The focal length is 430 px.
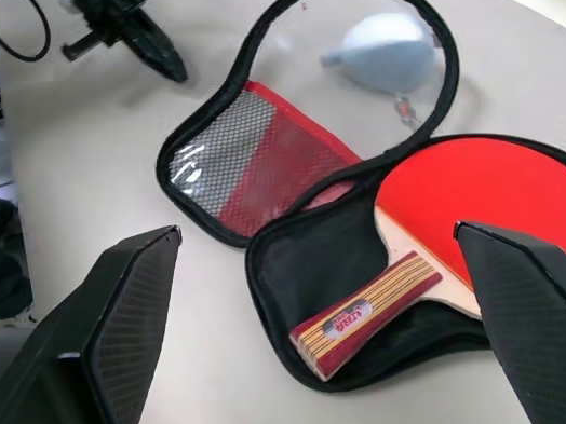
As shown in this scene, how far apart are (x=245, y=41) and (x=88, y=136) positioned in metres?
0.16

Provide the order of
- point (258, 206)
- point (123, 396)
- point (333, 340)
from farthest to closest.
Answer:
point (258, 206) > point (333, 340) > point (123, 396)

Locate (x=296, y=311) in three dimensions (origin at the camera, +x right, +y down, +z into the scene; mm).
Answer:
(8, 59, 255)

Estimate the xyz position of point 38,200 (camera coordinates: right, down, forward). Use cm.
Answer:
(-19.0, -0.9, 32.5)

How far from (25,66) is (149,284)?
17.63 inches

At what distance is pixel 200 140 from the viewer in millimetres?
349

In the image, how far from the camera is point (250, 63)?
360 mm

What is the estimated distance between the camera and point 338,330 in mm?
235

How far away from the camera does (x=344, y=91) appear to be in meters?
0.40

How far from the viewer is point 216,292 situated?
0.28 metres

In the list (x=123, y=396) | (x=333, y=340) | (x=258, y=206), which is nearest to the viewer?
(x=123, y=396)

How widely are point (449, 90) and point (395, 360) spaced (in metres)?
0.22

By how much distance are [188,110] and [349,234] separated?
0.20 meters

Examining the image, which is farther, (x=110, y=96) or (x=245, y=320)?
(x=110, y=96)

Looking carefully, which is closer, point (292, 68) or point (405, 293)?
point (405, 293)

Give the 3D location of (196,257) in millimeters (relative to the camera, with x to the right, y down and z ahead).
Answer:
(-61, 32, 299)

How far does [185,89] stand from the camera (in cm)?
40.7

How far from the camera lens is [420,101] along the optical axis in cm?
38.5

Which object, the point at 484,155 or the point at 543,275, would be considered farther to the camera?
the point at 484,155

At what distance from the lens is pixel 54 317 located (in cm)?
6.5

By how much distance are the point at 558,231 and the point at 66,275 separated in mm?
330

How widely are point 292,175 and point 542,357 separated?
26.7cm

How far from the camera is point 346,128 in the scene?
375mm
